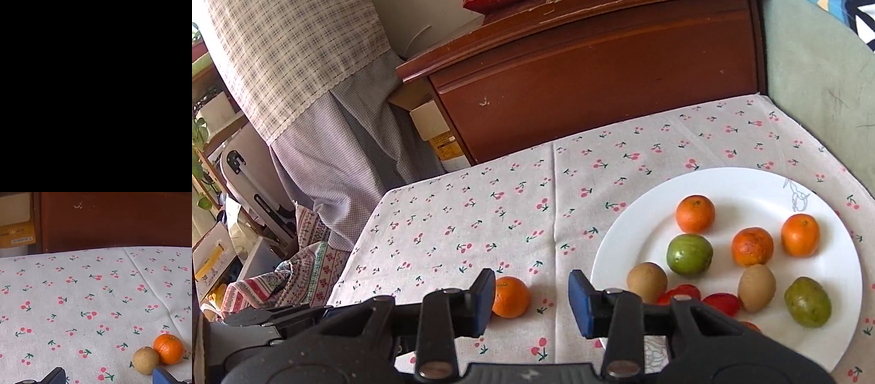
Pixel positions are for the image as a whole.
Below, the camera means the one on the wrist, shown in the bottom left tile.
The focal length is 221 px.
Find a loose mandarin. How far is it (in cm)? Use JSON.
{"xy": [168, 349], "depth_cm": 20.6}
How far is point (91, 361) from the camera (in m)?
0.213
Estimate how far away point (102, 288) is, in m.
0.293
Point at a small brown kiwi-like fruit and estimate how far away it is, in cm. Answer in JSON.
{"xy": [145, 360], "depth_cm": 19.7}
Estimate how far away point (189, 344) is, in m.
0.241
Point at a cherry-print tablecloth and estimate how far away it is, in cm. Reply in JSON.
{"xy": [50, 303], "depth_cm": 26.4}
